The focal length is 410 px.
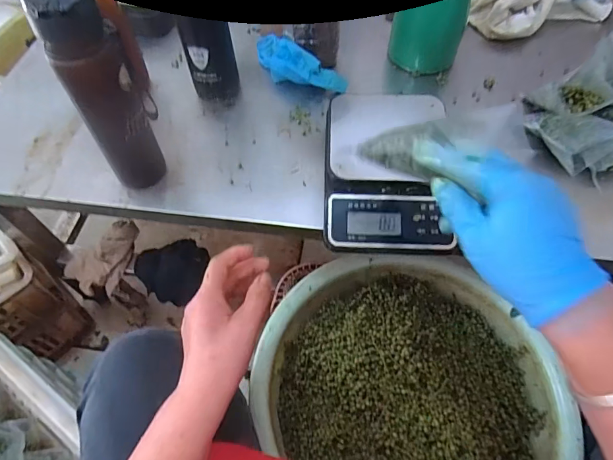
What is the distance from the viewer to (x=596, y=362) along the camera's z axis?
0.756 feet

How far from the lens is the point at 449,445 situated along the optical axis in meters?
0.443

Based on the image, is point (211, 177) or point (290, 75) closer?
point (211, 177)

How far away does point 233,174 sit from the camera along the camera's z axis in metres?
0.533

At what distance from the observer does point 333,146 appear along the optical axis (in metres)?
0.488

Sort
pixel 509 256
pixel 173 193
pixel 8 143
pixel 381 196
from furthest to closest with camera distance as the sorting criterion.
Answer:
pixel 8 143, pixel 173 193, pixel 381 196, pixel 509 256

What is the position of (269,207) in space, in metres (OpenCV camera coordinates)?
(-0.045, -0.028, 0.509)

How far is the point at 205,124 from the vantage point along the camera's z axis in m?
0.589

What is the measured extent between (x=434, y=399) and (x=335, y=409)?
0.386 ft

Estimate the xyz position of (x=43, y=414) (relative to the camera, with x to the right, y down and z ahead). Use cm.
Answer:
(-33.6, 23.6, 52.3)

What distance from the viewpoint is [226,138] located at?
1.875ft

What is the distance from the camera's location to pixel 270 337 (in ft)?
1.748

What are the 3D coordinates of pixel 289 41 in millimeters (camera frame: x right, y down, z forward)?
(-25, -280, 609)

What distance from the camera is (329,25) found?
60.2cm

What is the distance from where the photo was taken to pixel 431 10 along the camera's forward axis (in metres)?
0.590

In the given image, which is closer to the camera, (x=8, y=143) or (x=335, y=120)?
(x=335, y=120)

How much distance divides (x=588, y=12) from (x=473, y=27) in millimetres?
192

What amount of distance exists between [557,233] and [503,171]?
1.96 inches

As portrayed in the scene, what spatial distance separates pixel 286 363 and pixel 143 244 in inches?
23.14

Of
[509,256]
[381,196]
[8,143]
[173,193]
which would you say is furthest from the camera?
[8,143]

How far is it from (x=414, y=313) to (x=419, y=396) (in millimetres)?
106

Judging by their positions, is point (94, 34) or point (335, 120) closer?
point (94, 34)

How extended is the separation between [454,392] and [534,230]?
0.315 metres
